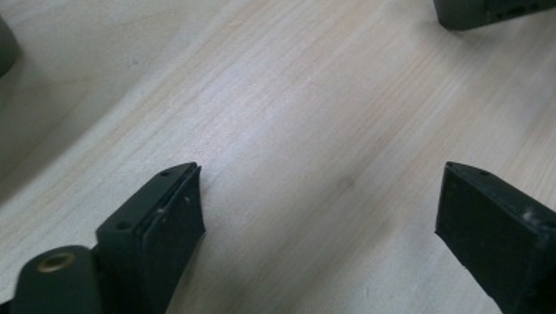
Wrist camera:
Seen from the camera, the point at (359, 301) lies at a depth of 10.6 cm.
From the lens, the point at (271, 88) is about 12.0 cm away.
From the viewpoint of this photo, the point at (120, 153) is 10.5 cm away.
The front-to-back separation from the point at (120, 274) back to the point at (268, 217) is 4.6 cm.
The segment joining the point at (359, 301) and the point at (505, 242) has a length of 5.3 cm.
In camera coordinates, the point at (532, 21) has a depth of 15.2 cm.
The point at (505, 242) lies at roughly 6.7 cm from the camera.
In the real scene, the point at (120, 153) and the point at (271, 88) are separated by 5.5 cm, point to point.
